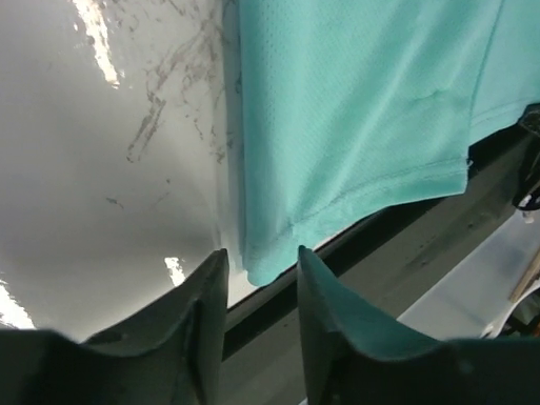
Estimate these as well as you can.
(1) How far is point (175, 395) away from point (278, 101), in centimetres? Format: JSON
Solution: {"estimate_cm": 8.6}
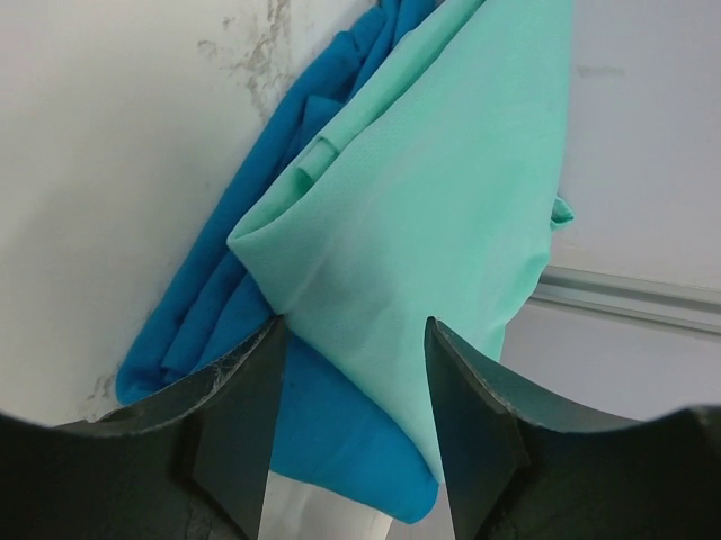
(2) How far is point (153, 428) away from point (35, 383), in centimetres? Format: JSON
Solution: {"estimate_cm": 7.2}
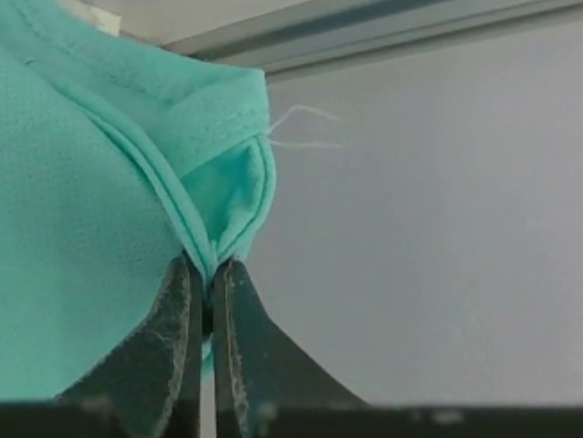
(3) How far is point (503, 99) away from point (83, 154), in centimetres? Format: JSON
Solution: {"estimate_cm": 21.5}
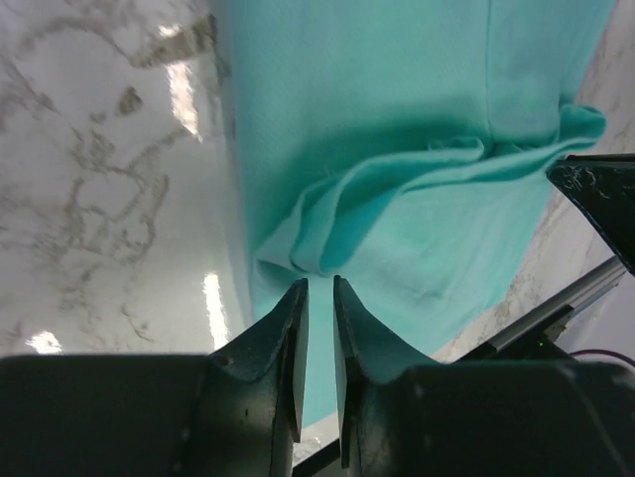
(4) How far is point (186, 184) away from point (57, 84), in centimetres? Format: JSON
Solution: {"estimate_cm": 4.5}
